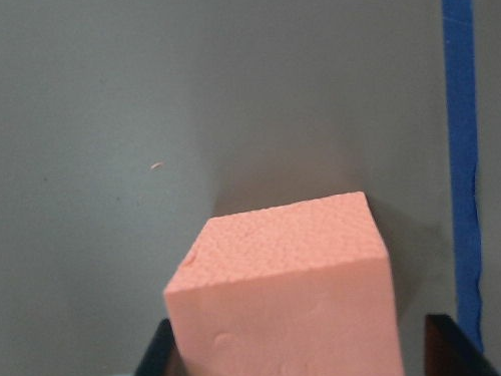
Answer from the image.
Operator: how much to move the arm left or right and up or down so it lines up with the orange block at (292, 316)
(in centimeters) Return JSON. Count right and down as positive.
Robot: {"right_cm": -0.6, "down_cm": -2.4}
